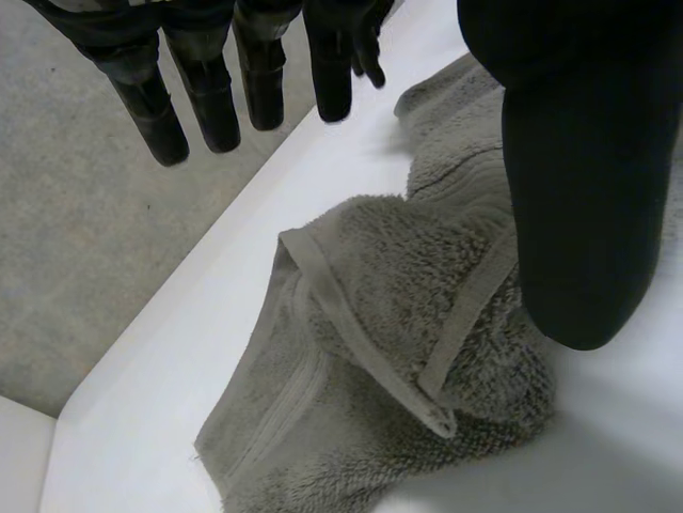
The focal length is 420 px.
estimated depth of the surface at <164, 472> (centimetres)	37.2
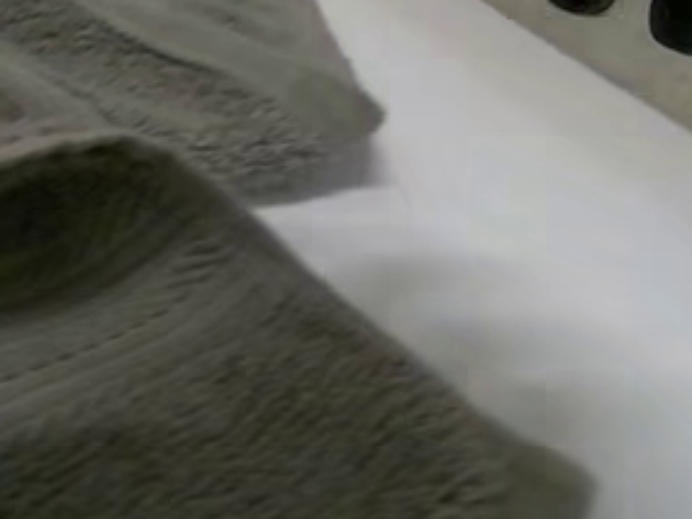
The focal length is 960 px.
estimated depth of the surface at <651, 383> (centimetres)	28.2
